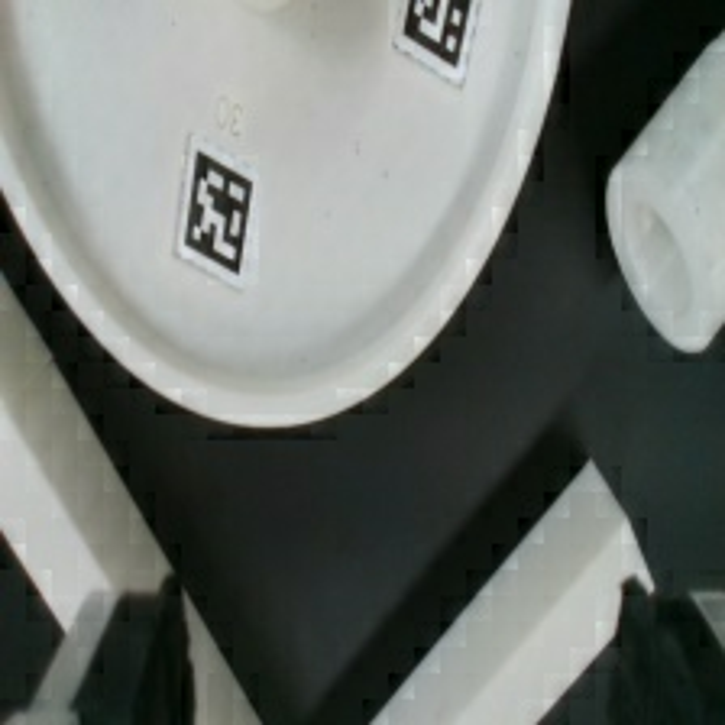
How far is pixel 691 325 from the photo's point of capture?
0.170 metres

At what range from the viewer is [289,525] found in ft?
0.672

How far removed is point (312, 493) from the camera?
0.203 metres

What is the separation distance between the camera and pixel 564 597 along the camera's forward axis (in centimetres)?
18.7

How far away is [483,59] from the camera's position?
0.178 metres

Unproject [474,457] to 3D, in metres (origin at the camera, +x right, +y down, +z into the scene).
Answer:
(0.042, 0.023, 0.203)

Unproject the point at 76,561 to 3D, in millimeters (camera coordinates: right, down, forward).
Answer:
(-100, 40, 176)

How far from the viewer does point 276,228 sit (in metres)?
0.184

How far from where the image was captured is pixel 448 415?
200mm

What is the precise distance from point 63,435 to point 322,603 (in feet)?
0.336

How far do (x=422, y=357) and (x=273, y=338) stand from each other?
56 millimetres

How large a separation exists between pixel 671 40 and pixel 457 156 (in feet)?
0.257

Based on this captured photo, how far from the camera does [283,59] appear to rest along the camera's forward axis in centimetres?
17.5

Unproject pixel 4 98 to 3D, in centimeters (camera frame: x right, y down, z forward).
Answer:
(-12.0, -4.8, 16.8)

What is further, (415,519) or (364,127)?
(415,519)

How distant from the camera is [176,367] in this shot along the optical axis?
184 millimetres

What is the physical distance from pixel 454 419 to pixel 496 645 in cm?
5.0

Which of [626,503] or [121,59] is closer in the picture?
[121,59]

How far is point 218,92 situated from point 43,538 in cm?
10.4

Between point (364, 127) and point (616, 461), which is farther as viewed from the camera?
point (616, 461)

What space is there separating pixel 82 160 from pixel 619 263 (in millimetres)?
189
